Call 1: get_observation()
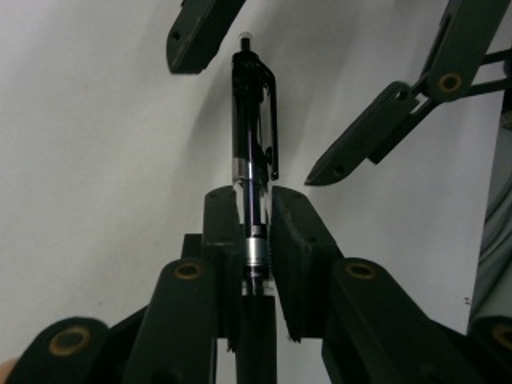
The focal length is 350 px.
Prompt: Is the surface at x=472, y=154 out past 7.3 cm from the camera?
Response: yep

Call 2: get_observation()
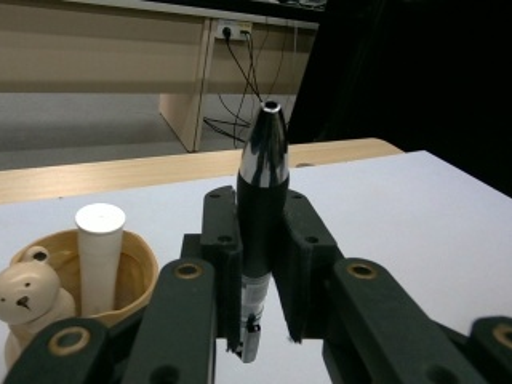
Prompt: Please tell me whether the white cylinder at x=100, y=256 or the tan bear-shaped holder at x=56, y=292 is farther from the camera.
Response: white cylinder

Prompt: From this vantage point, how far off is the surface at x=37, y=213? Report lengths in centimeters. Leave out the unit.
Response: 31.0

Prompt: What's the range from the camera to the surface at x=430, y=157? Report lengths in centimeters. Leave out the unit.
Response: 62.5

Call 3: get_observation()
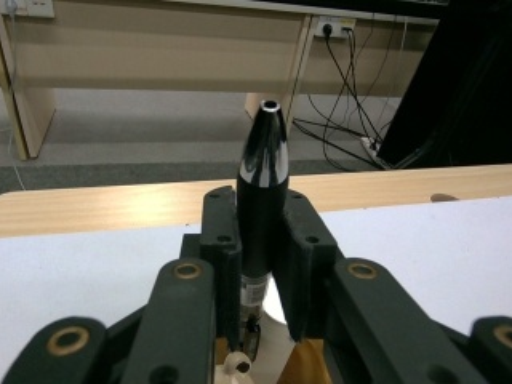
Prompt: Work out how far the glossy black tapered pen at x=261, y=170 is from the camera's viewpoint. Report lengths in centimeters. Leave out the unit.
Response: 8.4

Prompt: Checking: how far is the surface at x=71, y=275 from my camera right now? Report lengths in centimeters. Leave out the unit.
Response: 26.1

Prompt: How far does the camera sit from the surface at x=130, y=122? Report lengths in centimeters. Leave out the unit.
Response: 186.7

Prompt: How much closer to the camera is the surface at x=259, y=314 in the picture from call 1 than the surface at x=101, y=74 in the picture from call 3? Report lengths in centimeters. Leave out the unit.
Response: 127.4

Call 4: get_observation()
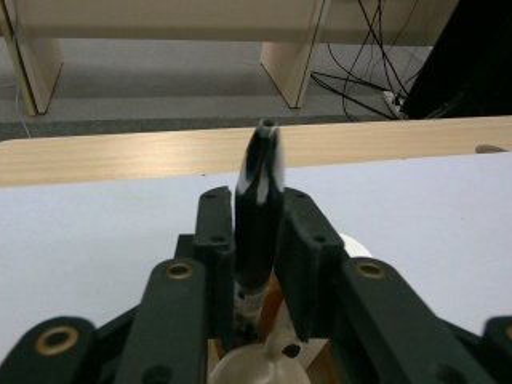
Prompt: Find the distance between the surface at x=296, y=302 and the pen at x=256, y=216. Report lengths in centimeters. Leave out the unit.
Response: 2.3

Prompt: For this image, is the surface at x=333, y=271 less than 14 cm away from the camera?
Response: yep

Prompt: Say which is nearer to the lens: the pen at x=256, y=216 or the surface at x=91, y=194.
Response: pen at x=256, y=216

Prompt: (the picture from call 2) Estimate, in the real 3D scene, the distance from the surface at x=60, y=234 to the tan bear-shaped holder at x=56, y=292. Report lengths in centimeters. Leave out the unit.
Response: 5.5

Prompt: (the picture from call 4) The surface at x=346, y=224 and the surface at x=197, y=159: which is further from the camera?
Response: surface at x=197, y=159

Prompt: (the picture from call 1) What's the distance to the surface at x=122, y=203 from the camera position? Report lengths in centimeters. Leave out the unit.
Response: 14.1

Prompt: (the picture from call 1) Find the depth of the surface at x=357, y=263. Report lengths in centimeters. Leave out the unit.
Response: 7.3

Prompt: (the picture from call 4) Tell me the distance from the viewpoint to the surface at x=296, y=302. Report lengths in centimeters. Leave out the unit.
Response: 8.2

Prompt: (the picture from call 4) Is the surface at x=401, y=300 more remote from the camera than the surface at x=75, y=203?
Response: nope

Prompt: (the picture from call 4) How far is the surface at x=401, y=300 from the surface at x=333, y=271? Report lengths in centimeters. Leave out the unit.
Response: 1.7

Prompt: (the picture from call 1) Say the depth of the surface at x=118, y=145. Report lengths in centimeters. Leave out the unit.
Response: 14.6

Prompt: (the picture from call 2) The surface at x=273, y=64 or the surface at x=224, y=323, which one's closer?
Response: surface at x=224, y=323

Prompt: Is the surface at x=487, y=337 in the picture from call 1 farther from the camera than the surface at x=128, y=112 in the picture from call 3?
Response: nope

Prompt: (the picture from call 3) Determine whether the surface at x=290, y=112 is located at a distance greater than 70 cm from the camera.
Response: yep

